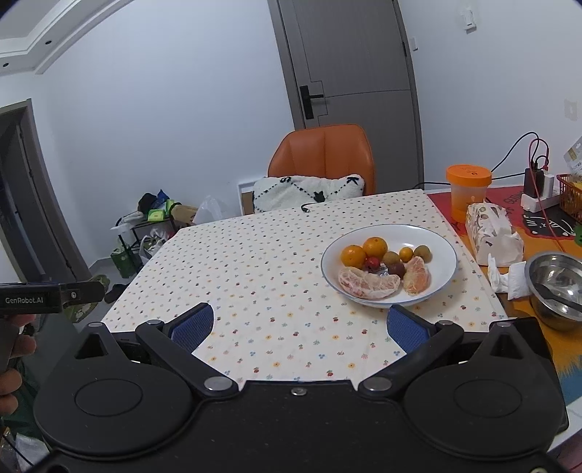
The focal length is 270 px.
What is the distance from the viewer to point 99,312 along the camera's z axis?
1.691 m

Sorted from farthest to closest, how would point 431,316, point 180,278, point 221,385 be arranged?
point 180,278 → point 431,316 → point 221,385

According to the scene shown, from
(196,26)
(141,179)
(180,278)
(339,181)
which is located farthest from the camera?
(141,179)

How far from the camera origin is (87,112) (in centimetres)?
162.5

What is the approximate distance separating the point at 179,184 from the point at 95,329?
2.107 meters

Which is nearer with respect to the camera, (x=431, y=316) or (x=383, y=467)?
(x=383, y=467)

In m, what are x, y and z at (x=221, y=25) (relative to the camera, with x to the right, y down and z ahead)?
(-0.533, -1.477, 1.376)

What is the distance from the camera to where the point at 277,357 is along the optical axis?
310 mm

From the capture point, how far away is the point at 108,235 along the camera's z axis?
2.185m

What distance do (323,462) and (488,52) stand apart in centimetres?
123.5

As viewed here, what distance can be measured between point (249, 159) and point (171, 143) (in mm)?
631

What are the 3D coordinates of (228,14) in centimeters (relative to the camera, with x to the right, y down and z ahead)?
(-48.2, -154.9, 133.5)

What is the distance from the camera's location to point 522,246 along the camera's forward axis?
324 millimetres

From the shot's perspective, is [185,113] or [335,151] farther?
[185,113]

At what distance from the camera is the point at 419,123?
1.635 metres

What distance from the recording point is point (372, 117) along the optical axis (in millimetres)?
1663

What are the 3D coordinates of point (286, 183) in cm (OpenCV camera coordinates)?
(-5.0, -22.4, 105.7)

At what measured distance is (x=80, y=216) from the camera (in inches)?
82.59

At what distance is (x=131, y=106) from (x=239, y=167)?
3.438 feet

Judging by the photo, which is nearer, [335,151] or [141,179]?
[335,151]

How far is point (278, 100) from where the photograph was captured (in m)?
1.647

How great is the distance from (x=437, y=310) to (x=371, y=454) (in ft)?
1.092

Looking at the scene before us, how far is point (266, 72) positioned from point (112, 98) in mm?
1291
